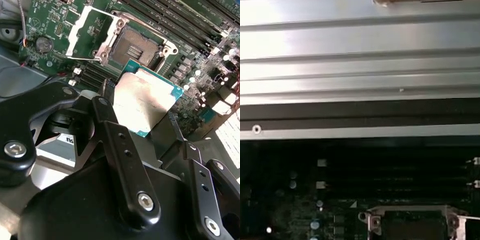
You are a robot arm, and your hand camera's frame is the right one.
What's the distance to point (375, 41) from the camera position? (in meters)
0.355 meters
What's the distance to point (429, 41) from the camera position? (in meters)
0.346 meters
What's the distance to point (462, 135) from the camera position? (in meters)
0.155 meters
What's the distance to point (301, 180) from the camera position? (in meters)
0.316 meters
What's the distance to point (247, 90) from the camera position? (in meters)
0.371 meters
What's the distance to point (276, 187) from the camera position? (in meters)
0.319 meters
